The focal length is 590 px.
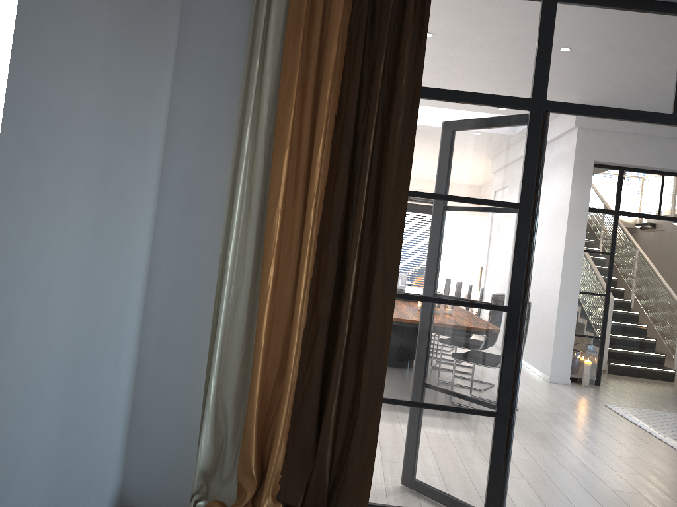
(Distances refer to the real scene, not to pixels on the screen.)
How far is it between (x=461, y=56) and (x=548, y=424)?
351 centimetres

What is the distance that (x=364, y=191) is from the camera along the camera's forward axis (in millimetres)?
2551

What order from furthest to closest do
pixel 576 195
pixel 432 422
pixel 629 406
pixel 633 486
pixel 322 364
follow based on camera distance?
pixel 576 195 → pixel 629 406 → pixel 633 486 → pixel 432 422 → pixel 322 364

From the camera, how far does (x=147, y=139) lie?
99.2 inches

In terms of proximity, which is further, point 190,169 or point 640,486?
point 640,486

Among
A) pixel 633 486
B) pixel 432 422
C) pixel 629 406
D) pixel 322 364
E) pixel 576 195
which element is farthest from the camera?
pixel 576 195

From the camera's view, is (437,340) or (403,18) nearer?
(403,18)

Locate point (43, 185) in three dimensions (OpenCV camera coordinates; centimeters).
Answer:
(-88, -16, 175)

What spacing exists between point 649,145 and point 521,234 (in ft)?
16.8

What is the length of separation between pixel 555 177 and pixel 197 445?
6294 mm

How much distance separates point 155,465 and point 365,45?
7.08 feet

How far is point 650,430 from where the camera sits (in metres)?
5.20

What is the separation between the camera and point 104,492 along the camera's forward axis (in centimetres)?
250

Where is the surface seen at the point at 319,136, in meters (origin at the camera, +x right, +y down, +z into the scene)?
(-0.08, -0.45, 2.60)

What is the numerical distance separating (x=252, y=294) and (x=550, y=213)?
5.98m

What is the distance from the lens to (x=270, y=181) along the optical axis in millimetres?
2619

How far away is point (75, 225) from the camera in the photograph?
1971mm

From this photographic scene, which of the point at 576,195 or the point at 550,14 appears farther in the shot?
the point at 576,195

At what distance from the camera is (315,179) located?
2.59m

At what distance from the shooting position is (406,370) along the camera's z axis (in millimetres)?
2906

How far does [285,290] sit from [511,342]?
1151mm

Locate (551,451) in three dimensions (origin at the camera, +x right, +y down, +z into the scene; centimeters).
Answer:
(156, 157, 429)

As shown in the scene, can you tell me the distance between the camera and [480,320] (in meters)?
2.90
